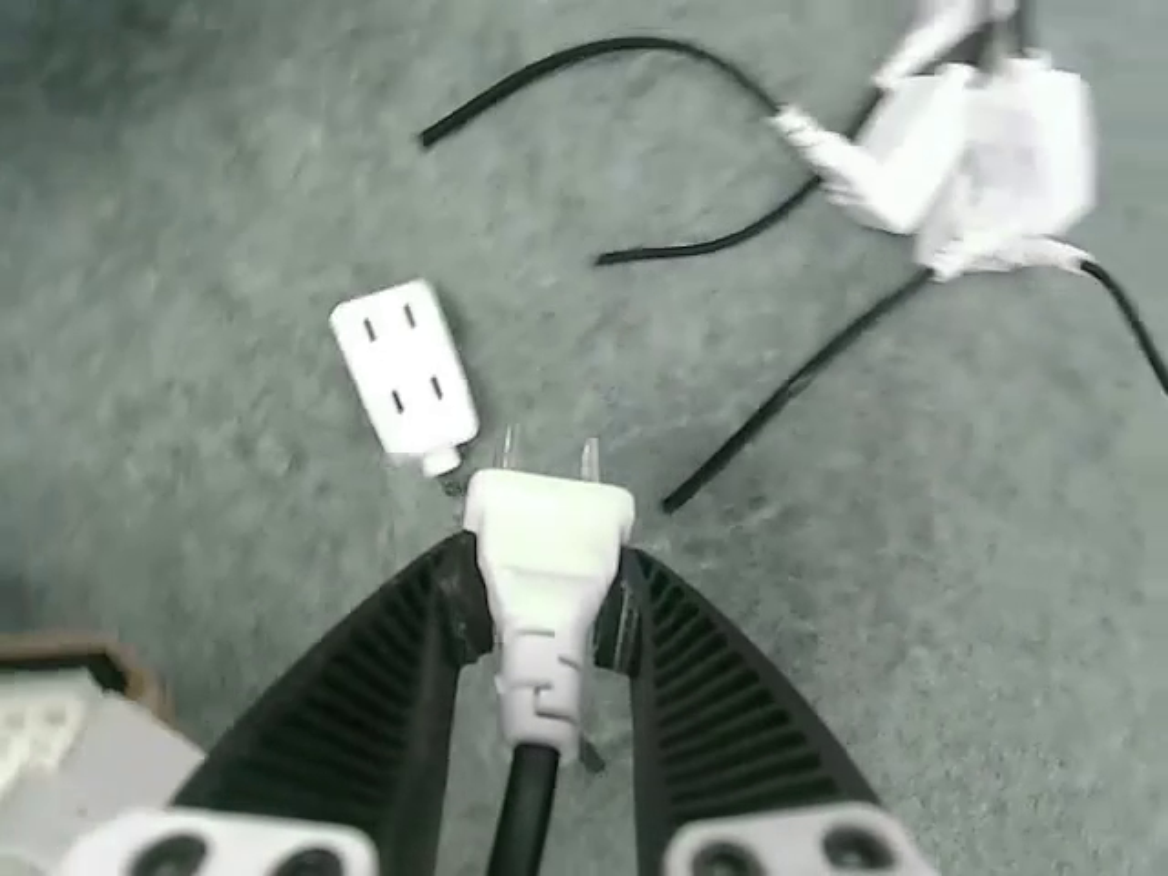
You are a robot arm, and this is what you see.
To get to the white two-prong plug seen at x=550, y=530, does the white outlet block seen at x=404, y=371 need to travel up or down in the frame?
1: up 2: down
2
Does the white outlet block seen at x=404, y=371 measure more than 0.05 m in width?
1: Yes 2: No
2
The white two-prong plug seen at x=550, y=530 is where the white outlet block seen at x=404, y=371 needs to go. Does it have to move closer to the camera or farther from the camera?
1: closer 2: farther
1
